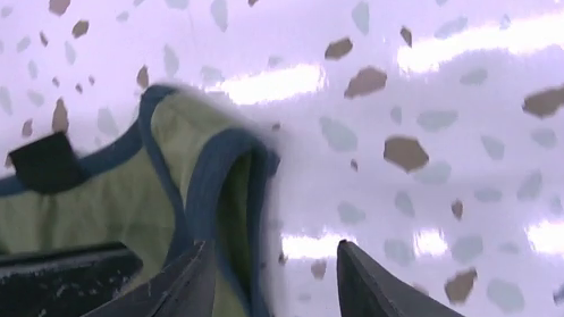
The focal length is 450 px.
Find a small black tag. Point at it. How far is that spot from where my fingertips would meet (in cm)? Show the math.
Where the fingertips would meet: at (274, 251), depth ≈ 14.9 cm
Small black tag: at (47, 167), depth ≈ 28.5 cm
Ahead = object depth - fingertip depth = 28.5 - 14.9 = 13.6 cm
Right of the fingertips ≈ -14.8 cm
Down from the fingertips ≈ -3.7 cm
Total distance = sqrt(ahead^2 + right^2 + down^2) = sqrt(13.6^2 + (-14.8)^2 + (-3.7)^2) = 20.4 cm
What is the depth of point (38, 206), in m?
0.31
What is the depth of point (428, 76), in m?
0.20
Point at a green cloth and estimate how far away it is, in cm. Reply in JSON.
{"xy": [181, 180], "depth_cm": 22.4}
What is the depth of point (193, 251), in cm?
13.1
